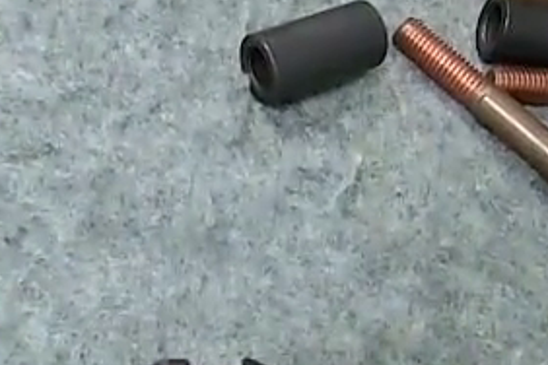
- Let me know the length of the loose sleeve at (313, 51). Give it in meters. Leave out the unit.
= 0.039
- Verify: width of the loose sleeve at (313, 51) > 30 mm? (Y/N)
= N
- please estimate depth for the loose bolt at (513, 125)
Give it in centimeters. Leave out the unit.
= 22.6
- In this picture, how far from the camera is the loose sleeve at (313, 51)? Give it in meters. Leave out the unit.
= 0.224
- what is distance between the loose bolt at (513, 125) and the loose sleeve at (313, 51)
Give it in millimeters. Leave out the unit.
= 55
